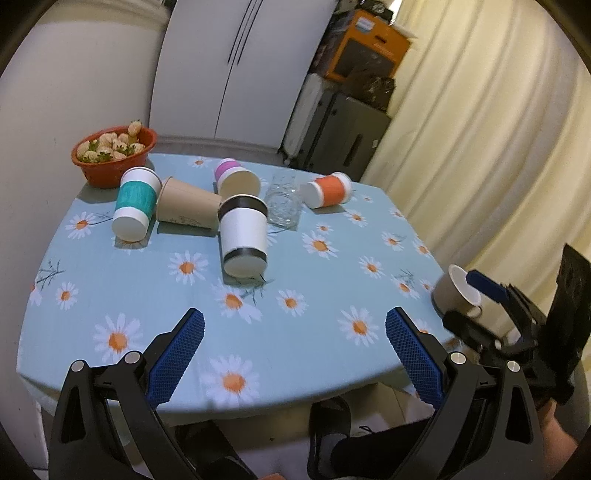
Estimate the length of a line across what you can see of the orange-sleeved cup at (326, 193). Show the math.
True size ≈ 6.4 cm
Edge pixels: (322, 176), (330, 206)
Size in the image = √((330 - 322)² + (206 - 176)²) = 31 px
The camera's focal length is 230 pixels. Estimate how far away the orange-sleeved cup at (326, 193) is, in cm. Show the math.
Depth = focal length × true size / size in the image = 230 × 6.4 / 31 = 47.5 cm
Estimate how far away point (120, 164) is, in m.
0.271
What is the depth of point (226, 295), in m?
0.267
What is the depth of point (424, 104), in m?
0.915
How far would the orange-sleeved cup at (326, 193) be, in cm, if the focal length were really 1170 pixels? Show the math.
Depth = focal length × true size / size in the image = 1170 × 6.4 / 31 = 241.5 cm
